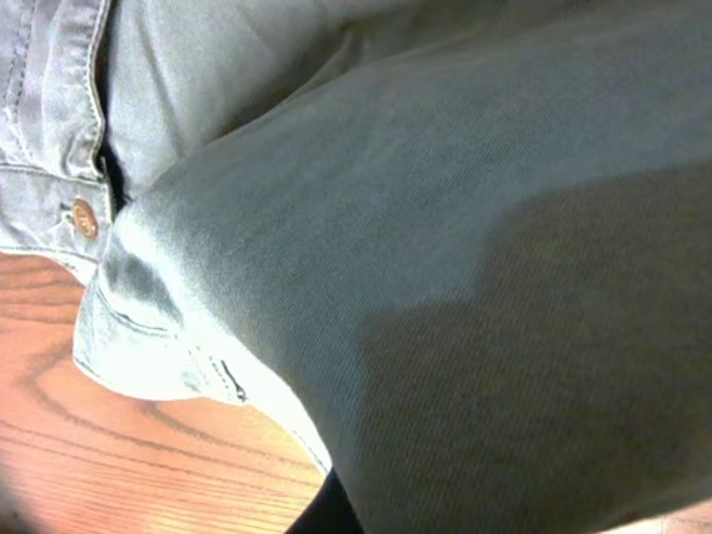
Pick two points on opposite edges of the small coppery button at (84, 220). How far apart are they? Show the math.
True size ≈ 1.7 cm
Edge pixels: (79, 199), (89, 239)
Apparent size = √((89 − 79)² + (239 − 199)²) = 41 px
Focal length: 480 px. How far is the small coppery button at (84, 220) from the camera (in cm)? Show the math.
Depth = focal length × true size / apparent size = 480 × 1.7 / 41 = 19.9 cm
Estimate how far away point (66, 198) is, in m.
0.198
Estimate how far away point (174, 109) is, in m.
0.168
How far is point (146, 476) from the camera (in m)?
0.277
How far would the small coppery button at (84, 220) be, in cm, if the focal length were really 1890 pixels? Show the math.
Depth = focal length × true size / apparent size = 1890 × 1.7 / 41 = 78.4 cm
